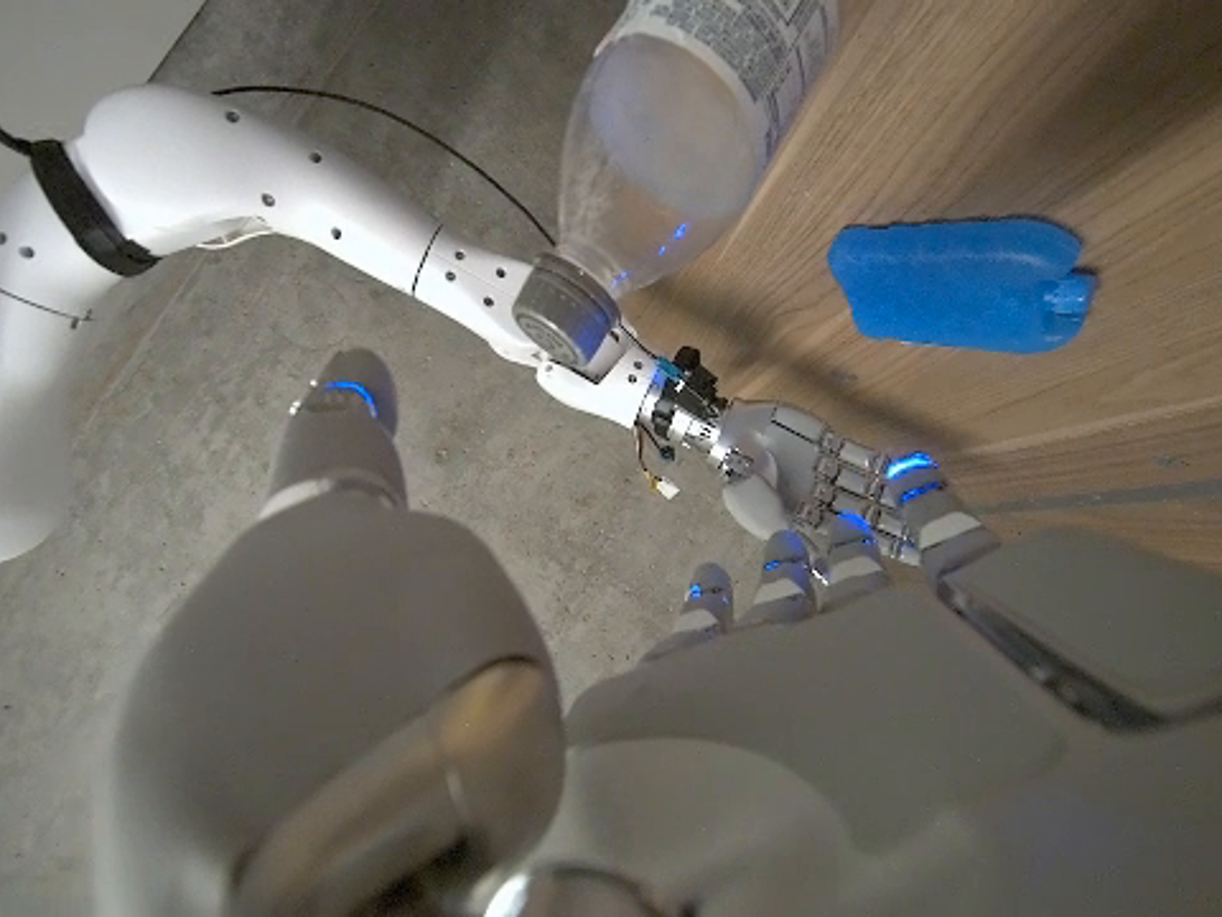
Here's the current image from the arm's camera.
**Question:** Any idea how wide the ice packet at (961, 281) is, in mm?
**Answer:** about 77 millimetres

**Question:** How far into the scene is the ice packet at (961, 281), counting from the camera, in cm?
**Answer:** about 32.7 centimetres

